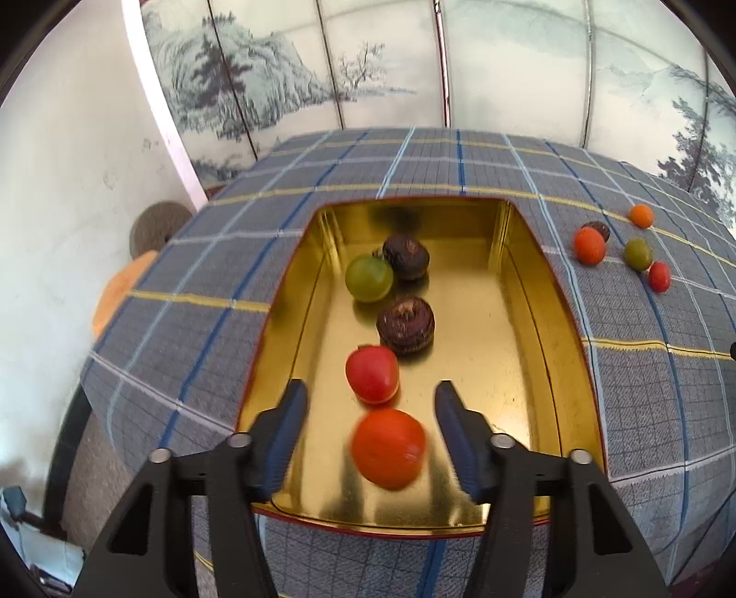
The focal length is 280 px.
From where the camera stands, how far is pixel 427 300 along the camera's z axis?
0.213 metres

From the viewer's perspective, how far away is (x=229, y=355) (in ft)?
0.677

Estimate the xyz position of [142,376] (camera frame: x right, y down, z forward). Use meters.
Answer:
(-0.219, 0.063, 0.203)

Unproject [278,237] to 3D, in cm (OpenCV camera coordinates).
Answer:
(-10.4, -8.5, 30.5)

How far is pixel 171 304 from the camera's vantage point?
0.262 m

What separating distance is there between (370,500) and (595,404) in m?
0.126

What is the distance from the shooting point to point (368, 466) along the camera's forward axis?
122mm

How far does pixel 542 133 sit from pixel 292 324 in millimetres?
991

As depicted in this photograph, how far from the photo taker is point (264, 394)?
0.479ft

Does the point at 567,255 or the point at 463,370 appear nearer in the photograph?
the point at 463,370

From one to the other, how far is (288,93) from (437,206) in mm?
1172

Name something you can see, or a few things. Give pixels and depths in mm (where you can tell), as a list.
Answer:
- gold tin tray (528, 286): 190 mm
- white wall (68, 184)
- orange cushion (119, 294)
- green tomato (369, 278): 199 mm
- blurred orange (389, 447): 121 mm
- red tomato (373, 380): 152 mm

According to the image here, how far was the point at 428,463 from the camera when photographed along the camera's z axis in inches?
5.48

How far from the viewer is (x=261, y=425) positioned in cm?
8.3

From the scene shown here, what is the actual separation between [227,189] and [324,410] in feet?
1.567

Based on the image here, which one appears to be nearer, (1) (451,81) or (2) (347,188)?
(2) (347,188)

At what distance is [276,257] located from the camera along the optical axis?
0.279 metres

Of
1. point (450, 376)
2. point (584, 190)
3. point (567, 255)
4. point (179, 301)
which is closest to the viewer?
point (450, 376)
